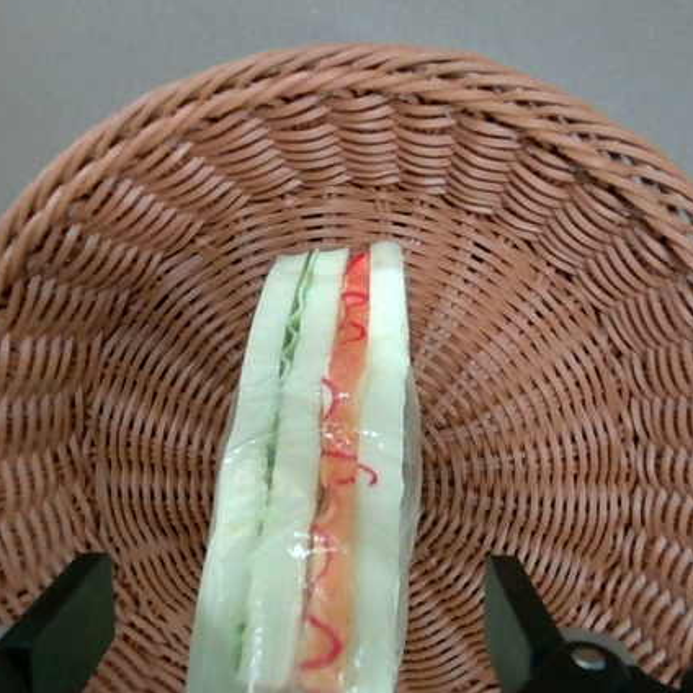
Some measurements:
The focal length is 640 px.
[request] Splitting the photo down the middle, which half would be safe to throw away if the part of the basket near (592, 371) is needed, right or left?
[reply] left
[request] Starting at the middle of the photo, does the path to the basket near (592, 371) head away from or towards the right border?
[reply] towards
